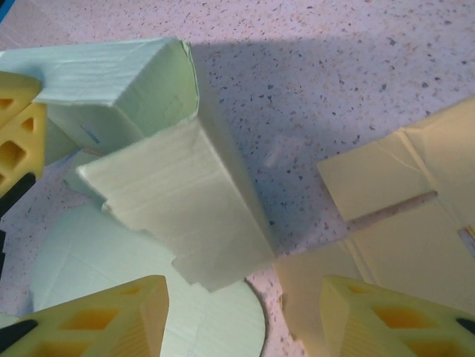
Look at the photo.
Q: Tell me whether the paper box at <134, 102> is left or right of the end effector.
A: Left
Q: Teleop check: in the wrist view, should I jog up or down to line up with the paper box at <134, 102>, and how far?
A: Up by 53 millimetres
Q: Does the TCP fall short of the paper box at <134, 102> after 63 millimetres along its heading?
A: No
